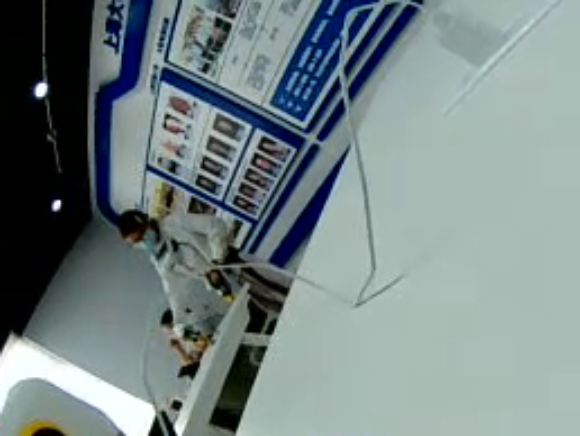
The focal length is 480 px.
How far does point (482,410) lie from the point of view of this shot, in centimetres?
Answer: 17
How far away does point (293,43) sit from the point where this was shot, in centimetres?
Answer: 248
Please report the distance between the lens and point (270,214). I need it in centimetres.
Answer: 371
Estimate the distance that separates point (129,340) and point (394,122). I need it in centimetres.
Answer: 401
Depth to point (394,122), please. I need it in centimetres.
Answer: 70
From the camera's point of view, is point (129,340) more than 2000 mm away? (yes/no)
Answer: Yes.
